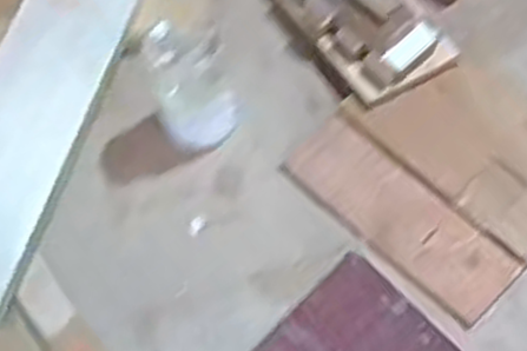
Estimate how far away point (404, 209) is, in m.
0.767
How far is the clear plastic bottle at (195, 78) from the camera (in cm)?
75.9
